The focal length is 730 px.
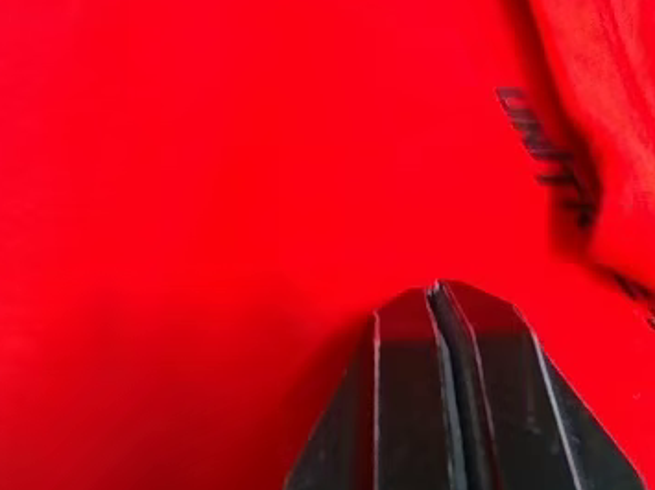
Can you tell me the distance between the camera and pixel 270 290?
95 mm

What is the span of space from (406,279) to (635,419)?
36 mm

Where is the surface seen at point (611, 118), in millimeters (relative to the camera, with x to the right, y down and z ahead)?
(46, -20, 112)

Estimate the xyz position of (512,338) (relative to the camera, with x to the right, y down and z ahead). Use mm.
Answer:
(19, 10, 75)

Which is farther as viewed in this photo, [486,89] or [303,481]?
[486,89]

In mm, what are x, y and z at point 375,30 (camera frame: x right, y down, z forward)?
(8, -35, 116)

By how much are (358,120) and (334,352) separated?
0.119 ft

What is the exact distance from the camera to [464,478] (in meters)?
0.062

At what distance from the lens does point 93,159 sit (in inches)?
3.83

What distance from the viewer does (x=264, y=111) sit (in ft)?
0.347

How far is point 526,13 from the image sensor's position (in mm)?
127

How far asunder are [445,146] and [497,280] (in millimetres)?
23

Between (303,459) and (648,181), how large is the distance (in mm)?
70

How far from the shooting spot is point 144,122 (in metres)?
0.100

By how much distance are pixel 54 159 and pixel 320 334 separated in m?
0.041

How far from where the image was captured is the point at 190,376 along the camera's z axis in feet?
0.294

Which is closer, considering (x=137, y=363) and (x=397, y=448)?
(x=397, y=448)

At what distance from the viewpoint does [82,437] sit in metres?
0.086

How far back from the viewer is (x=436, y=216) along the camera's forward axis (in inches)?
4.09
